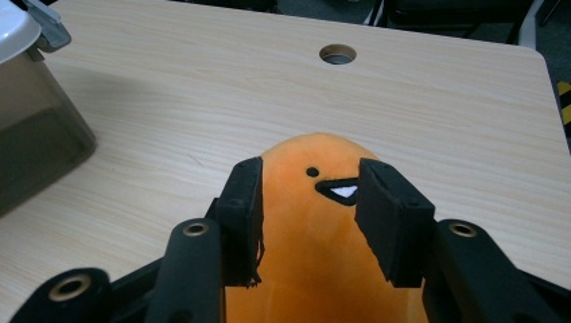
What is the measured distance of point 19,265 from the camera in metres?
0.239

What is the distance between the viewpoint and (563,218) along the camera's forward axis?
237 millimetres

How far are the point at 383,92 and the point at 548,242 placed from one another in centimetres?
20.6

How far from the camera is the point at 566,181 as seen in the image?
0.258 metres

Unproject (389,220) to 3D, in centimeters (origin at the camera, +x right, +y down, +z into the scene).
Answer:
(2.8, 1.6, 7.8)

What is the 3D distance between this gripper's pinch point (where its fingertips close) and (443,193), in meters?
0.197

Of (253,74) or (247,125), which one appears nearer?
(247,125)

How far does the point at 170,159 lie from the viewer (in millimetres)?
298

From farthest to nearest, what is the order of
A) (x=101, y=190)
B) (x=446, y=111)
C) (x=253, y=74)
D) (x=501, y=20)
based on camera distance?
1. (x=501, y=20)
2. (x=253, y=74)
3. (x=446, y=111)
4. (x=101, y=190)

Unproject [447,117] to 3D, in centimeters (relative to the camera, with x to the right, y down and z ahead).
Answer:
(17.4, -4.7, 31.2)

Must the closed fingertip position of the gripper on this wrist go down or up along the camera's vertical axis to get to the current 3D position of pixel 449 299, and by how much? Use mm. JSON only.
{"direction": "down", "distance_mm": 25}

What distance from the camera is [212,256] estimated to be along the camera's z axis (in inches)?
2.36

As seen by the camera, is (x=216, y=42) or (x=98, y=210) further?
(x=216, y=42)

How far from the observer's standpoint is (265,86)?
0.360m

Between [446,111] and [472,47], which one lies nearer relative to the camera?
[446,111]

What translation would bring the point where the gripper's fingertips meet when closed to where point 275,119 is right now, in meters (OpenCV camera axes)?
(-0.019, -0.053, 0.212)

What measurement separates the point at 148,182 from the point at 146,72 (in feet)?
0.617

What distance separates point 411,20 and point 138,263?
1007 mm

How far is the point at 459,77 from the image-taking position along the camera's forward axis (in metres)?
0.352

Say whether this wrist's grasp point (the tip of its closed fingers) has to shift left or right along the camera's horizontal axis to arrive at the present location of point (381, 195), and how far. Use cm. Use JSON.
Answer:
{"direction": "right", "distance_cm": 1.8}

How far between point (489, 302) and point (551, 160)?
311 millimetres

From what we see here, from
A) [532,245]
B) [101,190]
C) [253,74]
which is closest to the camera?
[532,245]

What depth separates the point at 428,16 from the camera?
0.910 m

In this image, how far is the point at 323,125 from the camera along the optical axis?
0.315 metres

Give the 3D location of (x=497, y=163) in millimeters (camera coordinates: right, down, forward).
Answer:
(200, 2, 273)

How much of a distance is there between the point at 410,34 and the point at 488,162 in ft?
0.755

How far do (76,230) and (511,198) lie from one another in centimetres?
38.0
